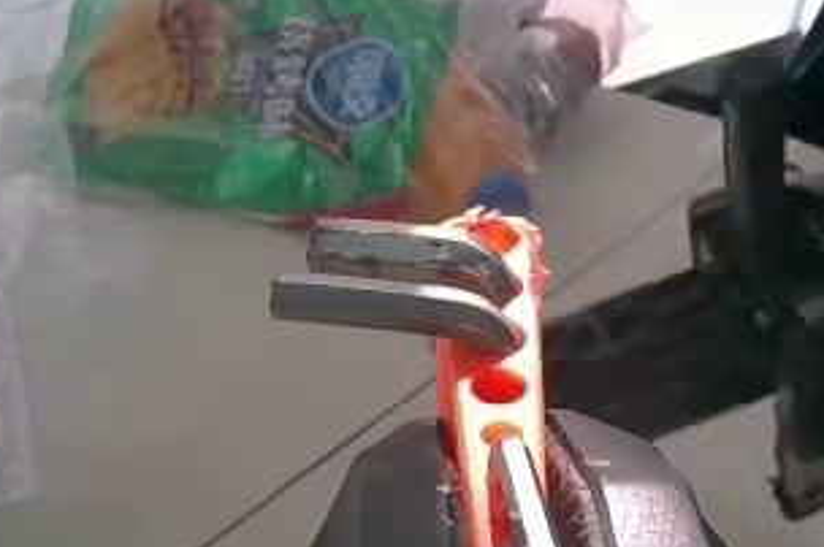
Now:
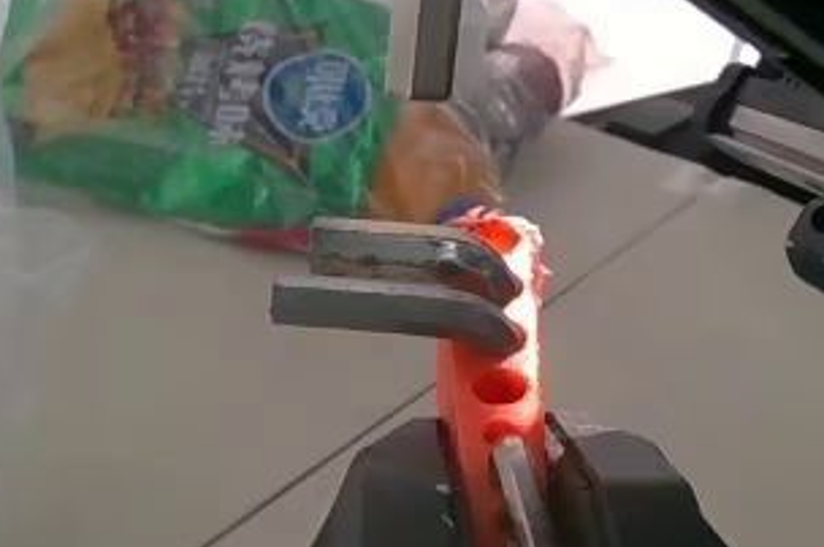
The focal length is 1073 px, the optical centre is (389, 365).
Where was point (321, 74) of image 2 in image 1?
[360, 63]
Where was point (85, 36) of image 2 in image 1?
[139, 43]
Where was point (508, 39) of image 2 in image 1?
[544, 14]
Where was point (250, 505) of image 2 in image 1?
[302, 464]
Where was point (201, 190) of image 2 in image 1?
[253, 180]
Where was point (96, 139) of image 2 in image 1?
[153, 139]
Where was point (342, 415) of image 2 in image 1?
[387, 381]
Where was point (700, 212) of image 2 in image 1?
hidden
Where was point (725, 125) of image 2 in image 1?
moved
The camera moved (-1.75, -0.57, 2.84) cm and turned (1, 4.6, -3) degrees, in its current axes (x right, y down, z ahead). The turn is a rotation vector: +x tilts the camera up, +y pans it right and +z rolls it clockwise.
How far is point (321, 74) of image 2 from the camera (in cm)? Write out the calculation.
Match in image 1: (360, 63)
Lens distortion: small
Corrected for the turn = (360, 63) rotated by (-1, -4.6, 3) degrees = (289, 78)
Parallax in x = 289 - 321 = -32 px
Pixels from centre = 289 - 389 = -100 px
Depth = (focal length * move right - pixels from centre * move ahead) / parallax = (1073 * (-1.75) - (-100) * 2.84) / (-32) = (-1877.75 - (-284)) / (-32) = -1593.75 / (-32) = 49.8 cm
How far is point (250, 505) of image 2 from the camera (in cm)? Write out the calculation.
Match in image 1: (302, 464)
Lens distortion: small
Corrected for the turn = (302, 464) rotated by (-1, -4.6, 3) degrees = (209, 477)
Parallax in x = 209 - 250 = -41 px
Pixels from centre = 209 - 389 = -180 px
Depth = (focal length * move right - pixels from centre * move ahead) / parallax = (1073 * (-1.75) - (-180) * 2.84) / (-41) = (-1877.75 - (-511.2)) / (-41) = -1366.55 / (-41) = 33.3 cm
